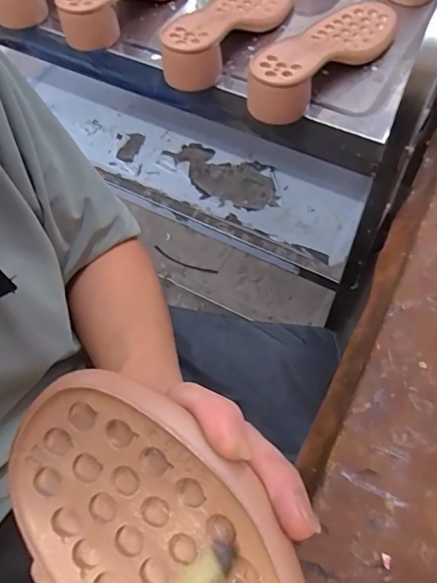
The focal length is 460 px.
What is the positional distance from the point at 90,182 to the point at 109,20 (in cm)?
34.4

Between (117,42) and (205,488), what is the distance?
1.976 feet

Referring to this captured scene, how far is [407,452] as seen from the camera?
35.8 centimetres

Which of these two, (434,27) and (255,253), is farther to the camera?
(255,253)

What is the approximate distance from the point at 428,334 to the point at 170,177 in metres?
0.591

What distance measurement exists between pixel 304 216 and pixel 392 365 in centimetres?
44.0

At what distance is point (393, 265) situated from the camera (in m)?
0.523

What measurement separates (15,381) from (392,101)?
0.469 m

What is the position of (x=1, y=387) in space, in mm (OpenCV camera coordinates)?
(-138, 61, 290)

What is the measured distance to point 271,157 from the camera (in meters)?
0.856

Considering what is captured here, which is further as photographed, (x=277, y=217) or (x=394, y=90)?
(x=277, y=217)

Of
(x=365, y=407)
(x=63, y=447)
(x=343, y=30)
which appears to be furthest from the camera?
(x=343, y=30)

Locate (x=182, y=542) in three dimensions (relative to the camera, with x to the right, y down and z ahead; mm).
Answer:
(-14, 96, 171)

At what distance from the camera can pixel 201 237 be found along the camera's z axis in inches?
44.63

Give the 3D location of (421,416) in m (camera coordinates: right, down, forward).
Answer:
(0.168, 0.103, 0.371)

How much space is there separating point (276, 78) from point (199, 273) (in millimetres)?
657

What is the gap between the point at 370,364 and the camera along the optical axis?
0.398 m

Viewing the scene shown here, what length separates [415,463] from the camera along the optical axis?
13.90 inches

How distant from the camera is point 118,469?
17.6 cm

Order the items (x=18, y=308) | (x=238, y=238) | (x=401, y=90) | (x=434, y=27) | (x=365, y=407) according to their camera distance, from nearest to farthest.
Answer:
(x=18, y=308) → (x=365, y=407) → (x=434, y=27) → (x=401, y=90) → (x=238, y=238)

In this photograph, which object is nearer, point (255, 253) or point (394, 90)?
point (394, 90)

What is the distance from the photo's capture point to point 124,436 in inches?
7.08

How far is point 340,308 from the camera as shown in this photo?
0.740 metres
